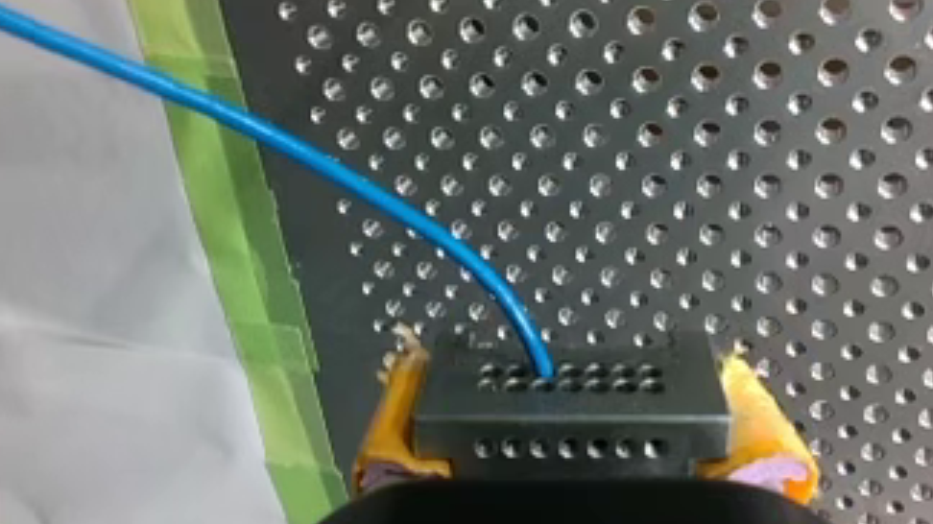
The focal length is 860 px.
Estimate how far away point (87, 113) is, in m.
0.374
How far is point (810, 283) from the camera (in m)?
0.321
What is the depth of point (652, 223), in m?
0.325
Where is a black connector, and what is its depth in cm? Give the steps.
Pixel: (571, 393)
Edges: (416, 404), (724, 404)
Span in pixels = 724 - 416 = 308 px
Real span: about 4.1 cm
Distance from the camera = focal length * real span / span in pixels = 860 * 4.1 / 308 = 11.4 cm
